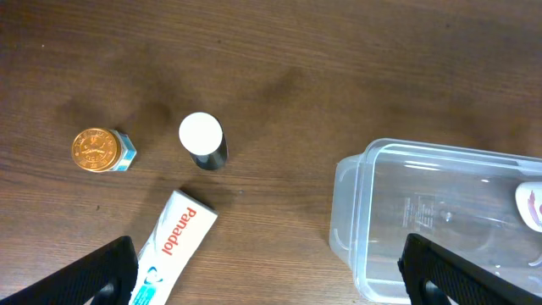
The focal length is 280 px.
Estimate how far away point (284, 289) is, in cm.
30.4
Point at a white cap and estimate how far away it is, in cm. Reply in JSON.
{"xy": [200, 130], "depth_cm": 19.7}
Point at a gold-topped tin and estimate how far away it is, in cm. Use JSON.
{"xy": [96, 149], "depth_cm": 24.2}
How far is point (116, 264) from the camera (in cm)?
8.3
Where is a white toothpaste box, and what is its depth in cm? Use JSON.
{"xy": [187, 219], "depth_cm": 26.8}
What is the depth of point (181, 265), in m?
0.26
